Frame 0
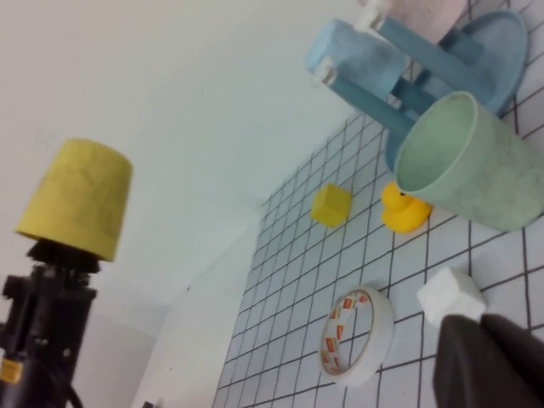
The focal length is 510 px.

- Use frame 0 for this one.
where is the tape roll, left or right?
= right
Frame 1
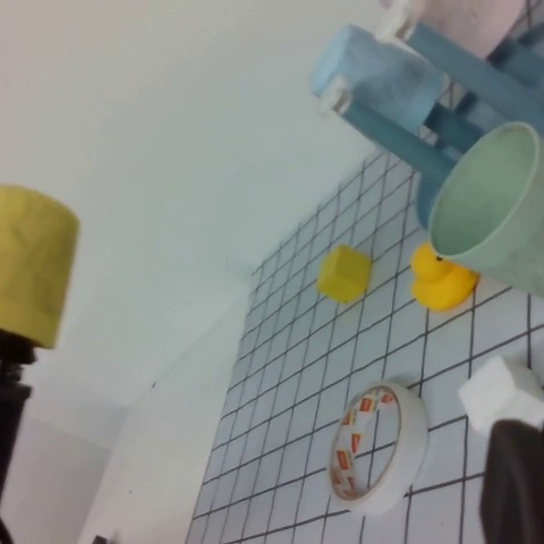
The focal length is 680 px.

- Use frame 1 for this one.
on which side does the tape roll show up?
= right
